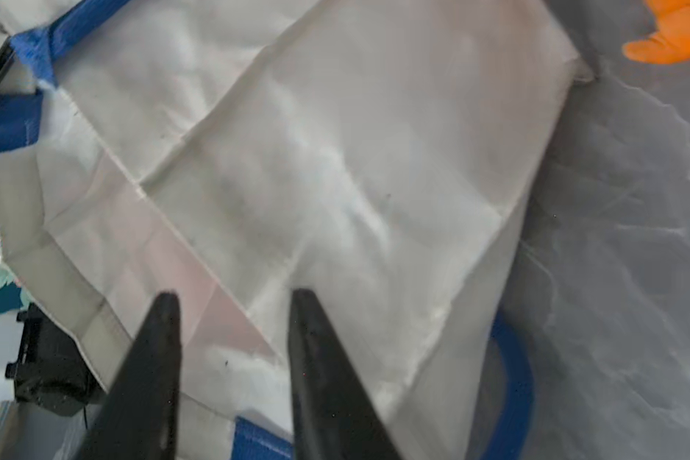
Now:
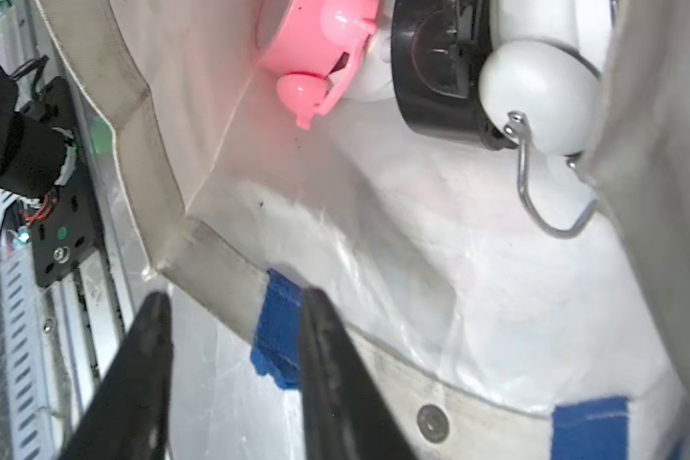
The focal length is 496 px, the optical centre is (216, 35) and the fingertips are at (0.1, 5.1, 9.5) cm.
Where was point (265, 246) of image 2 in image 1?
[233, 398]
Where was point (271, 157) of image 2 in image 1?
[236, 319]
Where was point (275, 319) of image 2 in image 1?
out of view
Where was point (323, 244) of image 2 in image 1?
[279, 385]
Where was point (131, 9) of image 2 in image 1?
[84, 249]
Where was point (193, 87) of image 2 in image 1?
[159, 279]
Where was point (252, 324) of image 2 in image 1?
out of view
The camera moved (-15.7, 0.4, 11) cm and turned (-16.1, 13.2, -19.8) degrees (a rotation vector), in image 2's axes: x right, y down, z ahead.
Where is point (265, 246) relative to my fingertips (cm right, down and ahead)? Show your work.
In image 1: (233, 398)
Lens distortion: small
Without the rotation = (233, 398) rotated by (16.1, -13.2, 19.8) degrees = (34, 197)
Disparity in x = 34 − 265 = -231 px
Pixels from centre = 34 − 216 = -182 px
Depth = (focal length × move right − pixels from centre × move ahead) / disparity = (496 × (-15.7) − (-182) × 11) / (-231) = (-7787.2 − (-2002)) / (-231) = -5785.2 / (-231) = 25.0 cm
Right of the camera ≈ 2.5 cm
Down from the camera ≈ 10.0 cm
Offset = (right, down, depth) − fingertips = (2.5, 10.0, 25.0) − (0.1, 5.1, 9.5) = (2.4, 4.9, 15.5) cm
Would closing now pinch that exact spot? no
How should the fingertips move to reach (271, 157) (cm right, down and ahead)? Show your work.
In image 1: (236, 319)
Lens distortion: small
Without the rotation = (236, 319) rotated by (16.1, -13.2, 19.8) degrees = (58, 137)
Disparity in x = 58 − 271 = -213 px
Pixels from centre = 58 − 216 = -158 px
Depth = (focal length × move right − pixels from centre × move ahead) / disparity = (496 × (-15.7) − (-158) × 11) / (-213) = (-7787.2 − (-1738)) / (-213) = -6049.2 / (-213) = 28.4 cm
Right of the camera ≈ 3.1 cm
Down from the camera ≈ 6.6 cm
Offset = (right, down, depth) − fingertips = (3.1, 6.6, 28.4) − (0.1, 5.1, 9.5) = (3.0, 1.5, 18.9) cm
Would closing now pinch that exact spot? no
